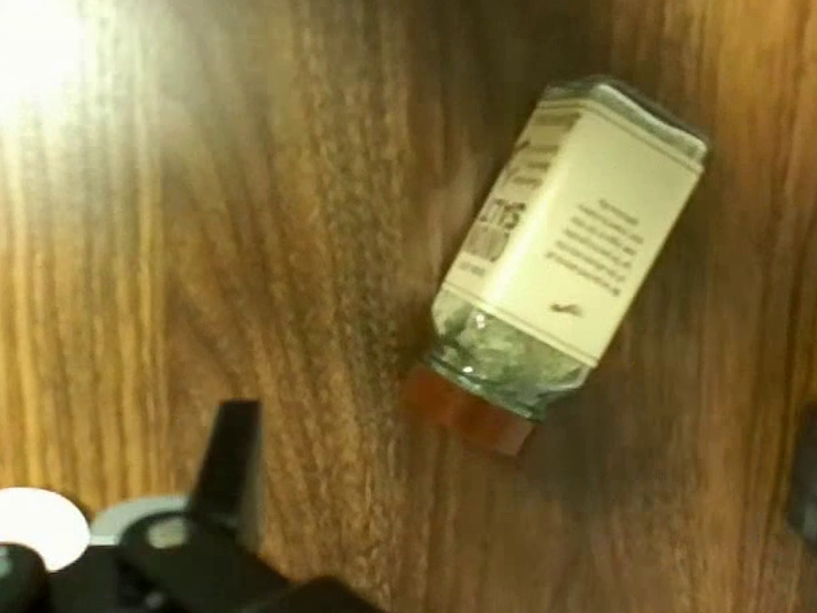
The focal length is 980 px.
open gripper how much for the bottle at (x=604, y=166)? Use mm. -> About 51 millimetres.
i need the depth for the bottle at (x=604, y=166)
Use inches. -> Its depth is about 10.6 inches.
